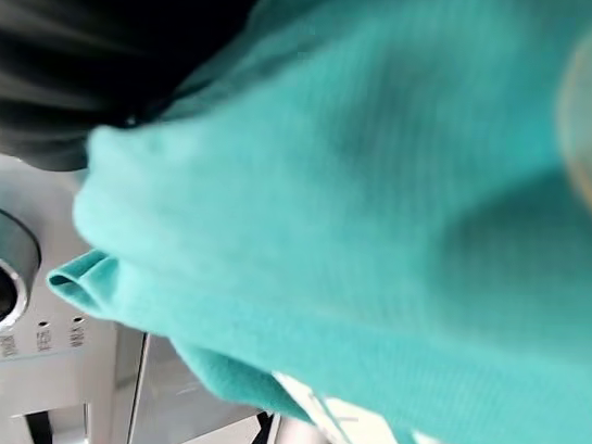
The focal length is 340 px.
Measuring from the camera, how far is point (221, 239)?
60 mm

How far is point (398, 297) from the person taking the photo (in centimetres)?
4.6

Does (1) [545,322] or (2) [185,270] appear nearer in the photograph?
(1) [545,322]

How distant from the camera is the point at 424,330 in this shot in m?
0.046

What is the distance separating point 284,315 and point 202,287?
0.018 meters

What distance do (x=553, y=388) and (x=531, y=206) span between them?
21mm

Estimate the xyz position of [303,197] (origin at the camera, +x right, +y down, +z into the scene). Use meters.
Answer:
(0.001, -0.004, 0.051)

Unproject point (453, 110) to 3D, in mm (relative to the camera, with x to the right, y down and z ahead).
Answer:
(20, -14, 45)

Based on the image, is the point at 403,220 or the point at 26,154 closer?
the point at 403,220

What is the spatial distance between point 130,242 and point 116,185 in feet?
0.040

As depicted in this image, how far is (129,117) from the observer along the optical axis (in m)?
0.069

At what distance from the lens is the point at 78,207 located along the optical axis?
0.247ft

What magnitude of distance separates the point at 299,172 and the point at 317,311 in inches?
0.91

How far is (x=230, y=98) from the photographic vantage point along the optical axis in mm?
56

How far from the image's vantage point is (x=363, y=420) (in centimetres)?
8.9

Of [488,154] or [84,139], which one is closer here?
[488,154]

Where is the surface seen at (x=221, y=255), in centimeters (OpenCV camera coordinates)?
(-1.4, 0.6, 6.2)

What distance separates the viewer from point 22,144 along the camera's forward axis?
71 mm

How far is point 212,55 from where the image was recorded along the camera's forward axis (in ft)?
0.201

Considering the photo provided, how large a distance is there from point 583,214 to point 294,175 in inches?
1.38
